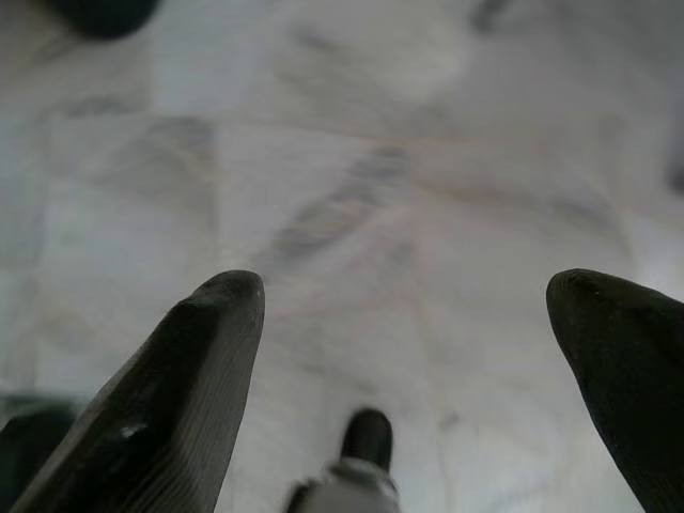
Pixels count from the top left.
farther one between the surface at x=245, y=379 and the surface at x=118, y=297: The surface at x=118, y=297.
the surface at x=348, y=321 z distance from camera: 66.0 cm.
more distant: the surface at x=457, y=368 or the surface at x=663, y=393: The surface at x=457, y=368.
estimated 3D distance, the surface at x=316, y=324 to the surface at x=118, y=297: 37.9 cm.
